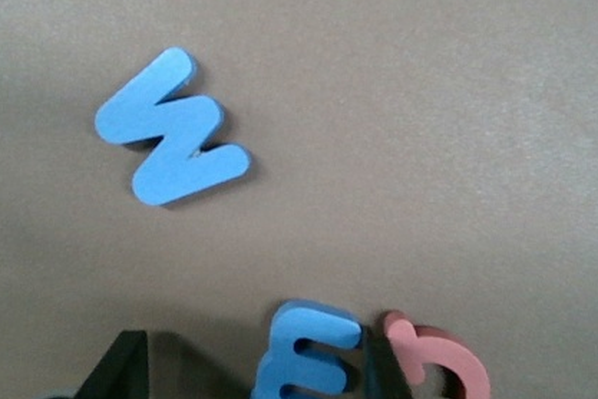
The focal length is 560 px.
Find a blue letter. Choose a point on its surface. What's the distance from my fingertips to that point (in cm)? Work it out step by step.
Where the fingertips would meet: at (253, 375), depth ≈ 16.4 cm
Blue letter: at (288, 368), depth ≈ 15.3 cm
Forward = object depth - fingertip depth = 15.3 - 16.4 = -1.1 cm
Right of the fingertips ≈ 1.0 cm
Down from the fingertips ≈ -0.7 cm
Straight-line distance = √(forward² + right² + down²) = √((-1.1)² + 1.0² + (-0.7)²) = 1.6 cm
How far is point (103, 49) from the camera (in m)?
0.153
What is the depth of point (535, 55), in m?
0.152
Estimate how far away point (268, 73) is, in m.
0.153
